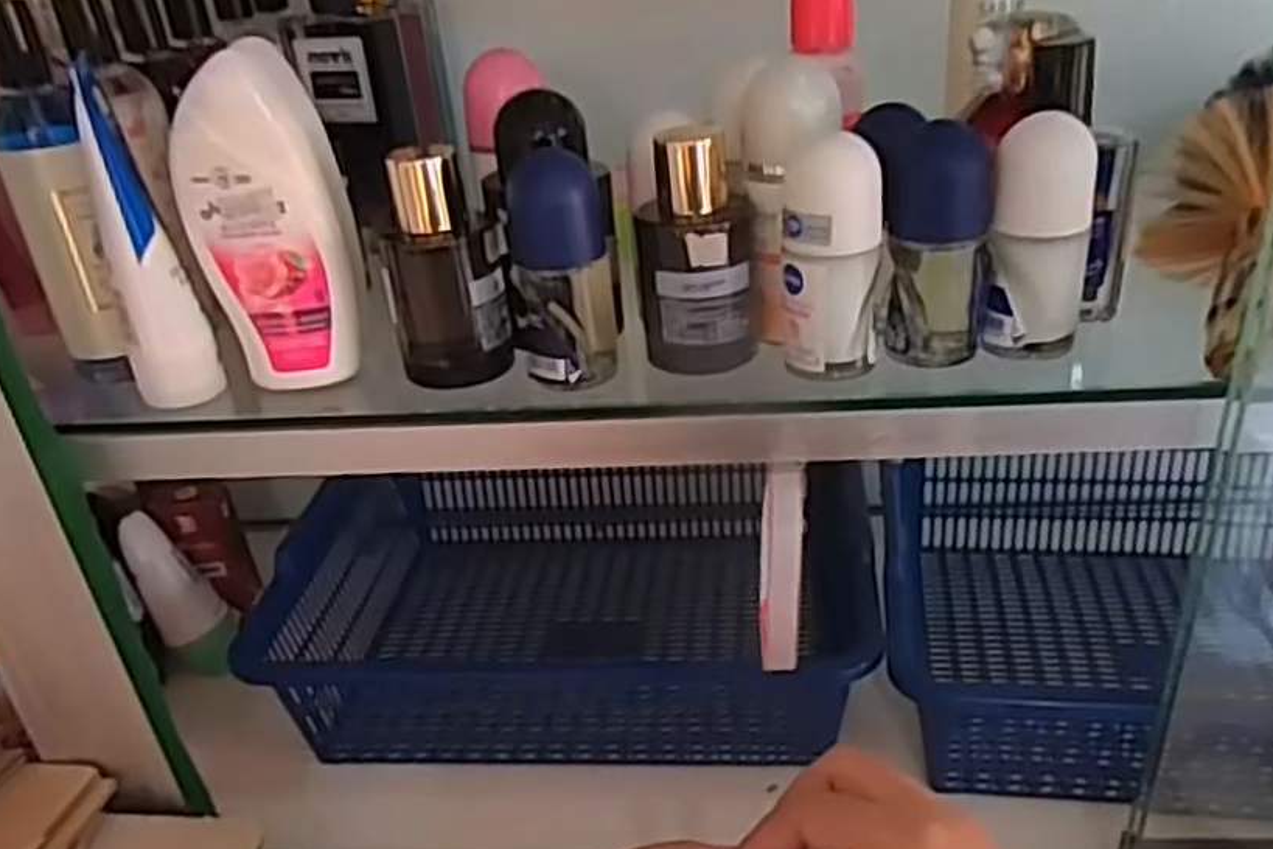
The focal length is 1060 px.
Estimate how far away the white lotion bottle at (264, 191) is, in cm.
42.2
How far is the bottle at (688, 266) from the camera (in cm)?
41.4
